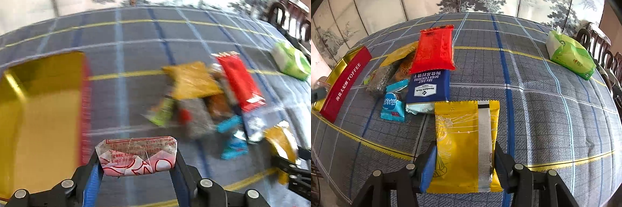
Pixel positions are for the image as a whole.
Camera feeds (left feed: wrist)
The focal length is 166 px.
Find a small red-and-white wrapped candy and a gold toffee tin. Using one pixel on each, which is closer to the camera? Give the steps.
Small red-and-white wrapped candy: pixel (138, 157), depth ≈ 9.5 cm
Gold toffee tin: pixel (30, 114), depth ≈ 24.1 cm
Comparison: 9.5 < 24.1
Closer to the camera: small red-and-white wrapped candy
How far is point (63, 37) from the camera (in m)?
0.38
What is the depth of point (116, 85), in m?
0.28
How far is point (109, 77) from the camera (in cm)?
28.8
